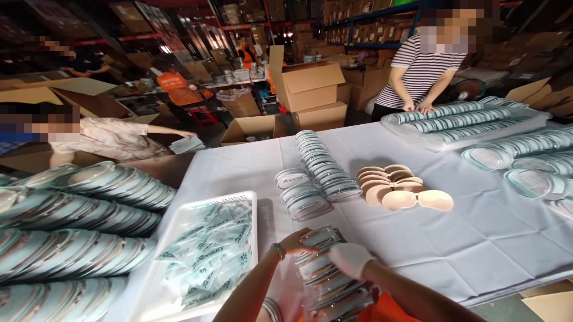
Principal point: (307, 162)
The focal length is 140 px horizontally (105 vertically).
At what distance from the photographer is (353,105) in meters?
2.72

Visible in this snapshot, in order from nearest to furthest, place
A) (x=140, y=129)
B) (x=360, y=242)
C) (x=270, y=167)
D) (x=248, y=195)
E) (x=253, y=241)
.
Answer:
(x=253, y=241) < (x=360, y=242) < (x=248, y=195) < (x=270, y=167) < (x=140, y=129)

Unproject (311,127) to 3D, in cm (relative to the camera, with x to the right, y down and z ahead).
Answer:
(6.3, -68.4, 210.8)

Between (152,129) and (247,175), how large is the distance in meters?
1.09

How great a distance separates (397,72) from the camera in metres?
0.96

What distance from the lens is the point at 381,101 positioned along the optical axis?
1174mm

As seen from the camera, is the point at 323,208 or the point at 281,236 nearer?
the point at 281,236

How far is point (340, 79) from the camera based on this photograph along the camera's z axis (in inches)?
60.48

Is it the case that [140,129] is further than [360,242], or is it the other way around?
[140,129]

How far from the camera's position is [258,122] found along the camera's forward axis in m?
1.88

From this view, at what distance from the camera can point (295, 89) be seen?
1.48 m

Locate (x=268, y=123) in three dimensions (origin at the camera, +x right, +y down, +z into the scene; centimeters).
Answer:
(-50.7, -66.4, 182.0)

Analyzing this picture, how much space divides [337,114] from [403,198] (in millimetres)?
1681

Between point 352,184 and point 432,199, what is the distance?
0.34 metres

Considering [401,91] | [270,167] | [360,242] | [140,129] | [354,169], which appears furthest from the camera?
[140,129]

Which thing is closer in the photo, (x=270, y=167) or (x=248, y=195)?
(x=248, y=195)

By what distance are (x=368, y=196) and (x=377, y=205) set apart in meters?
0.06

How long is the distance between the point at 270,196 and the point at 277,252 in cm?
36.3

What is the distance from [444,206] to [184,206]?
110.3 centimetres

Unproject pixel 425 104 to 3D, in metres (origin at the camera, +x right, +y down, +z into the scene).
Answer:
(0.820, -0.536, 0.989)

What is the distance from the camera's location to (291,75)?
1446mm

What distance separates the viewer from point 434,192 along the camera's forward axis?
59.8 cm

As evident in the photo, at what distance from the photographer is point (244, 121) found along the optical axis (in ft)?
6.16
